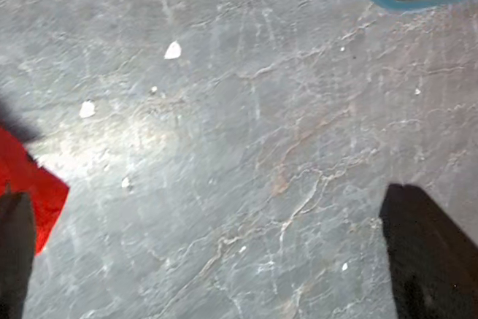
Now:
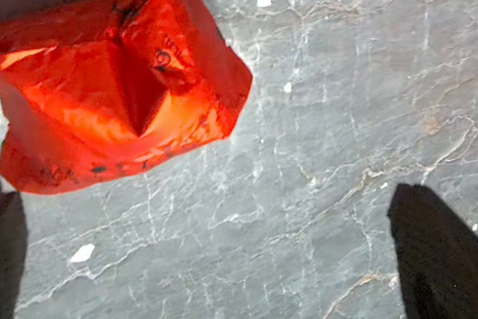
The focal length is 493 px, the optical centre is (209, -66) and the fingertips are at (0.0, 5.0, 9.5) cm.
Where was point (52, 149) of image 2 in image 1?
out of view
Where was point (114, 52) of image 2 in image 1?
out of view
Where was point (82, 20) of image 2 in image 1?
out of view
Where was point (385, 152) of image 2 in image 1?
[237, 219]
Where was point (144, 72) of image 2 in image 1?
out of view
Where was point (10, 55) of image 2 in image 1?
out of view
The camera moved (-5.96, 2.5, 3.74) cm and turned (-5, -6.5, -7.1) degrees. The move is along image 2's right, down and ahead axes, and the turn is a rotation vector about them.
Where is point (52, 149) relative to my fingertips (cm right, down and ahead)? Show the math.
In image 1: out of view, so can't triangulate
Estimated depth ≈ 14.3 cm
Right of the camera ≈ -4.6 cm
Down from the camera ≈ 5.8 cm
Offset = (right, down, depth) - fingertips = (-4.6, 5.8, 14.3) - (0.0, 5.0, 9.5) = (-4.6, 0.8, 4.8) cm
Is that point where the fingertips would close? no
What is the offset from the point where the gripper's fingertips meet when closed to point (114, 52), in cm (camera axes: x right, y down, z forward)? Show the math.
In image 1: out of view, so can't triangulate
Estimated depth ≈ 14.1 cm
Right of the camera ≈ -2.7 cm
Down from the camera ≈ 3.2 cm
Offset = (right, down, depth) - fingertips = (-2.7, 3.2, 14.1) - (0.0, 5.0, 9.5) = (-2.7, -1.8, 4.6) cm
Is that point where the fingertips would close? no
